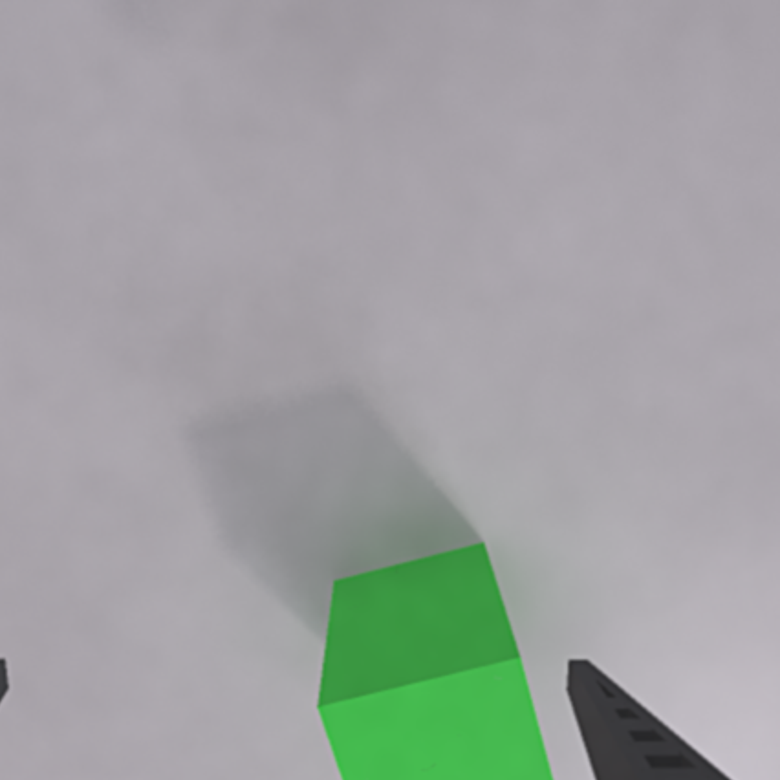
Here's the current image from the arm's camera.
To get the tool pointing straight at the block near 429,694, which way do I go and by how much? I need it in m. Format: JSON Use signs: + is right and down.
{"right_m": 0.030, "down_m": 0.055}
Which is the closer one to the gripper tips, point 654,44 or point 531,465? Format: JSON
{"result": "point 531,465"}
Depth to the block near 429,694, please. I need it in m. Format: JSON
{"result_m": 0.198}
